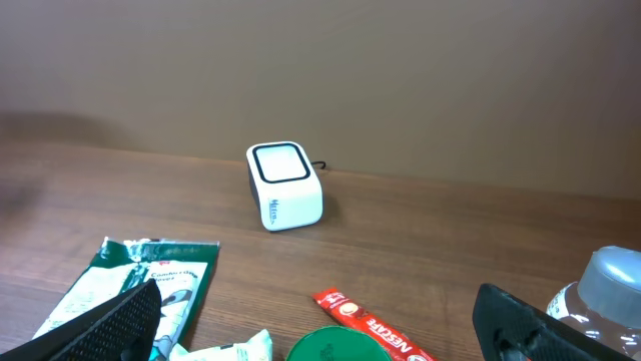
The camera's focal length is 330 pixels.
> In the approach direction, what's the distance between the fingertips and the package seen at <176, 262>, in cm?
Approx. 22.7 cm.
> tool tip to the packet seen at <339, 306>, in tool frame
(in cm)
2.0 cm right, 17.2 cm down and 16.4 cm forward to reach the packet seen at <339, 306>.
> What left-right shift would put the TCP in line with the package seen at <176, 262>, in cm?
Estimate: 16.4 cm left.
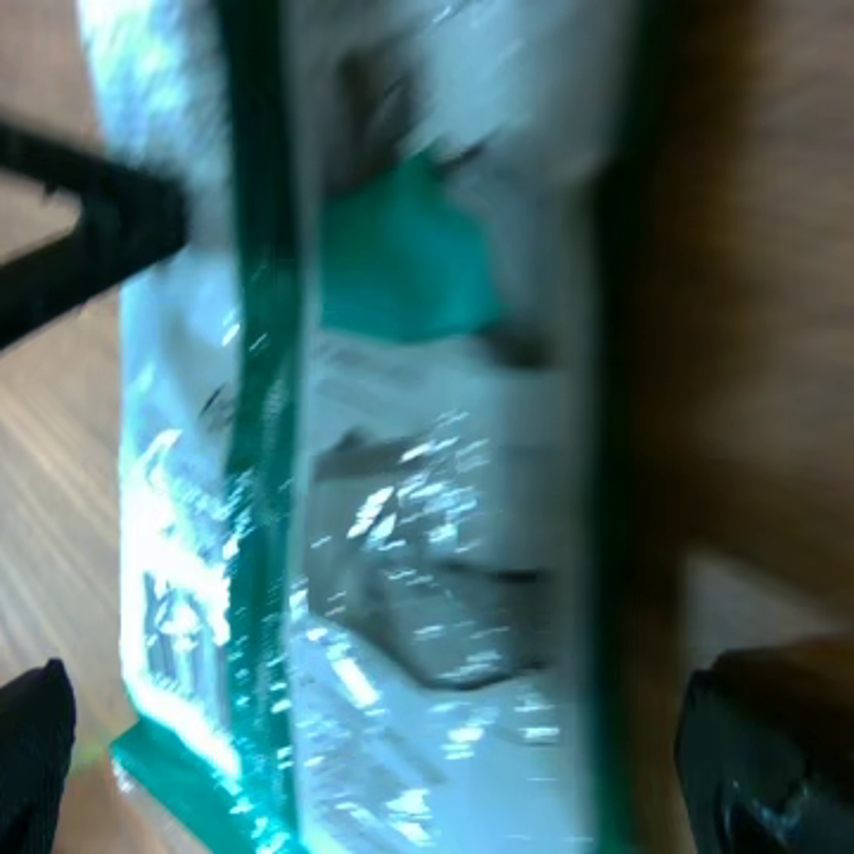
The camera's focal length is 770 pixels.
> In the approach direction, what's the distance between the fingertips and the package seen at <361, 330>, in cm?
Approx. 3.7 cm.
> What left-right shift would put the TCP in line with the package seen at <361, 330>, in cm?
Estimate: 0.2 cm left.
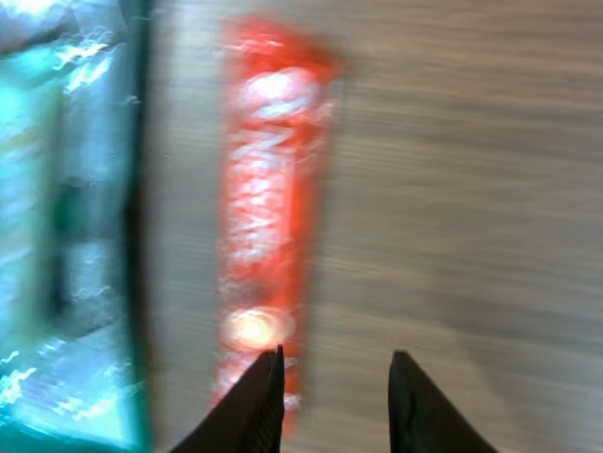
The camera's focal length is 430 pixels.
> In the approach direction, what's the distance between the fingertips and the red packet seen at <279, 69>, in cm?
Approx. 6.5 cm.
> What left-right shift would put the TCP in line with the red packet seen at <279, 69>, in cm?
Estimate: 1.7 cm left.
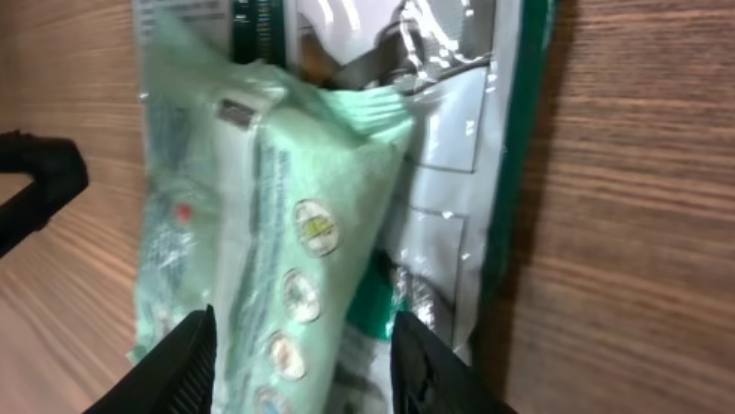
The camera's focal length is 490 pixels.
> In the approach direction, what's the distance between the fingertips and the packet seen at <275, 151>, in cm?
Approx. 2.6 cm.
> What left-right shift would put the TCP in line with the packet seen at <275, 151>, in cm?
Estimate: 0.6 cm left.
